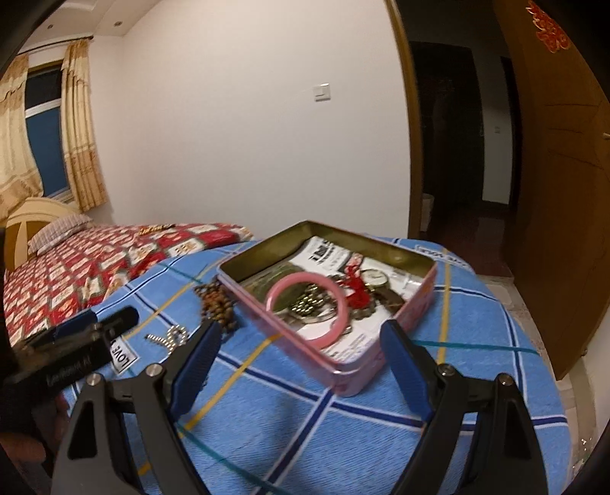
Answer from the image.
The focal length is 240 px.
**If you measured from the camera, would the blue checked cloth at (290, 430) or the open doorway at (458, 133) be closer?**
The blue checked cloth.

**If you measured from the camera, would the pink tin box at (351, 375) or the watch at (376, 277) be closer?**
The pink tin box.

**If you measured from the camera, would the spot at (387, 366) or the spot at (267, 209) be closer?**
The spot at (387, 366).

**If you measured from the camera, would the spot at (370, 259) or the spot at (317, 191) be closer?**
The spot at (370, 259).

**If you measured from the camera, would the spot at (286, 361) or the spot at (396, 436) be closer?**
The spot at (396, 436).

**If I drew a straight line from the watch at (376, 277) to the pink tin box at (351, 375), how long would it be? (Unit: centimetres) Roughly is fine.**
13 cm.

